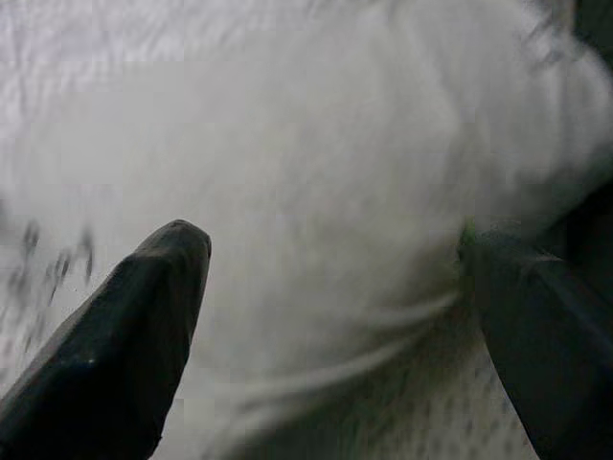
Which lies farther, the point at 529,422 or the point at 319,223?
the point at 319,223

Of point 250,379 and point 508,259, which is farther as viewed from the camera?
point 250,379

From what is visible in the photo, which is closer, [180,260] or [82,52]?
[180,260]

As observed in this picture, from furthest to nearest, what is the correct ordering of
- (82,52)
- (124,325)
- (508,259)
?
1. (82,52)
2. (508,259)
3. (124,325)

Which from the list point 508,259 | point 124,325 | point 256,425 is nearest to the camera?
point 124,325

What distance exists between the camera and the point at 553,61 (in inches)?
15.17

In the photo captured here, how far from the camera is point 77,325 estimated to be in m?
0.06

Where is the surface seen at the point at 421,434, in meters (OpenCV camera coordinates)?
(0.100, 0.182, 0.341)

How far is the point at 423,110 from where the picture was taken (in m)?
0.30

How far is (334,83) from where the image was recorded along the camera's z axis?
0.986ft

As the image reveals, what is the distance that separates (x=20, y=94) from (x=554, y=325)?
0.55 m

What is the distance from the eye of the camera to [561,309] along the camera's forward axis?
2.63 inches

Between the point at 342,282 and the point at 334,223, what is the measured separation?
0.120 feet

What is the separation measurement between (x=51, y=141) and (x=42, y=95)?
0.20 m

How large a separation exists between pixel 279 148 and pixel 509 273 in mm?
199

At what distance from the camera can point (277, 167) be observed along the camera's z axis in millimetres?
253

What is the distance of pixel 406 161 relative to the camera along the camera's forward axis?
27.4 cm

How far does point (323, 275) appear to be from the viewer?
0.23m

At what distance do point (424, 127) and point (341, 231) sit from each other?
0.11 m

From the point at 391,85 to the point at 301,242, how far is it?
0.15 m

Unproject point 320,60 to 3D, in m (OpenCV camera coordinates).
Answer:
(0.011, -0.135, 0.320)

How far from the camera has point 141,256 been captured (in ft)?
0.25

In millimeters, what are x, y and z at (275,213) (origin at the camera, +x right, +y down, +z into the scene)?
(-20, -8, 240)
